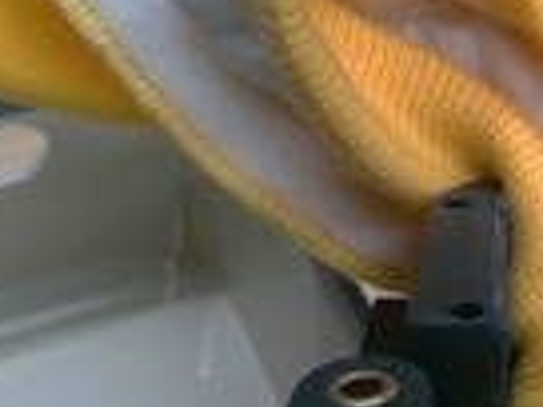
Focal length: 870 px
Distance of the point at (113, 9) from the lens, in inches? 4.6in
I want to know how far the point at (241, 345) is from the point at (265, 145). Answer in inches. 8.0in
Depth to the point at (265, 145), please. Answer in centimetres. 12.1cm
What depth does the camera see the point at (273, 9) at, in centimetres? 9.8cm
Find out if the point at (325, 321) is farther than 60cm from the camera no
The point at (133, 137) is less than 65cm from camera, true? yes
